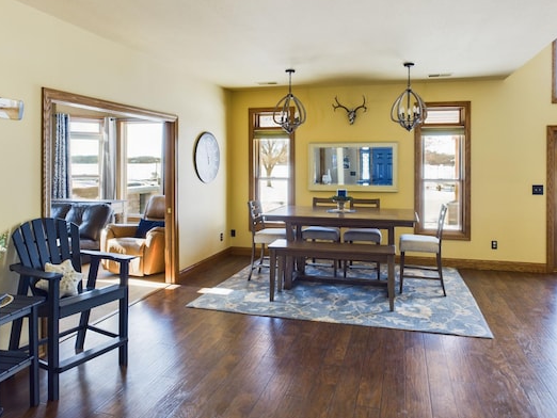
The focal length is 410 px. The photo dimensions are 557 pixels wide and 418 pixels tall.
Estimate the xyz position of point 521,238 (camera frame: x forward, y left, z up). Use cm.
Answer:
(525, -317, -38)

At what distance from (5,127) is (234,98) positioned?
381 cm

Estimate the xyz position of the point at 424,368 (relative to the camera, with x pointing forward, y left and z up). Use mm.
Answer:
(2783, -988, -1078)

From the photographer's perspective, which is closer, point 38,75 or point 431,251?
point 38,75

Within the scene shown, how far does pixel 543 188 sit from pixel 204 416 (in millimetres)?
4933

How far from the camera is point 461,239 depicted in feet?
17.9

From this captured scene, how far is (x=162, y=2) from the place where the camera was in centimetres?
288

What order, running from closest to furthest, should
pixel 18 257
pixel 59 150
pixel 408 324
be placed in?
pixel 18 257 < pixel 408 324 < pixel 59 150

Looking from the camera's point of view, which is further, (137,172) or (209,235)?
(137,172)

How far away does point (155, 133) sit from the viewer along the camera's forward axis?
7.60 metres

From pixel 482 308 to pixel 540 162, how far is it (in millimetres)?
2415

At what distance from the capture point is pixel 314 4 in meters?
2.87

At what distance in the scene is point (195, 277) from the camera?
17.1 feet

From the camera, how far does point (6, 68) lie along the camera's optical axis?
2869mm

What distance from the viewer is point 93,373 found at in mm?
2818

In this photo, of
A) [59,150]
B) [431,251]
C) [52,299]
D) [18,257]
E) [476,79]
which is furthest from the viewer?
[59,150]

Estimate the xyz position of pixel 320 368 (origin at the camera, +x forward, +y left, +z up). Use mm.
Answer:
(2819, -288, -1076)

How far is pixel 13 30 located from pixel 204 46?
1.55 meters

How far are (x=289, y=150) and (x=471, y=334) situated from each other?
3.71 m

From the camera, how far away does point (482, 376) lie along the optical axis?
2.64 m

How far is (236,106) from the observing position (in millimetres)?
6333

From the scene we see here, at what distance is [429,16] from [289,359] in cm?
276

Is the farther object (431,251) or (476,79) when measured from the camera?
(476,79)
